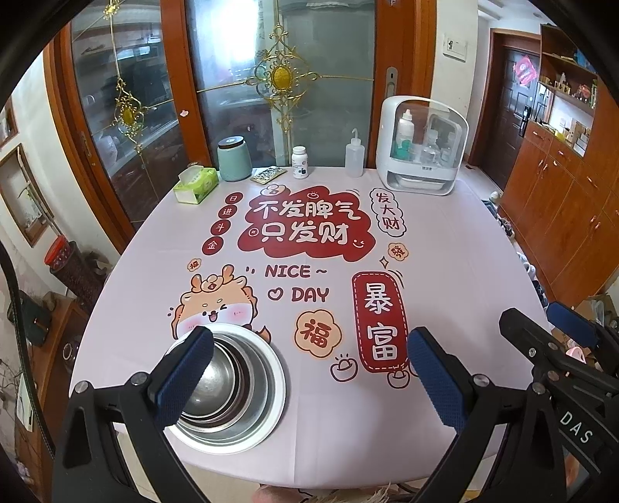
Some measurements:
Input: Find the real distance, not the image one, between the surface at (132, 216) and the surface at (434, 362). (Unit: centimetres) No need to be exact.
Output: 150 cm
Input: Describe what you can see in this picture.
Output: A table with a pale pink printed cover holds a stack of metal bowls, a tissue pack, several bottles and a clear-fronted white case, with glass-paneled doors behind it and wooden cabinets to the right.
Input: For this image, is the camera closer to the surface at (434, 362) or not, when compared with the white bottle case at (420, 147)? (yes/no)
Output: yes
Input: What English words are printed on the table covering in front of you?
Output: The English words printed on it are "NICE DAY".
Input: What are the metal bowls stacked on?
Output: The metal bowls are stacked on a white plate or shallow dish on the table.
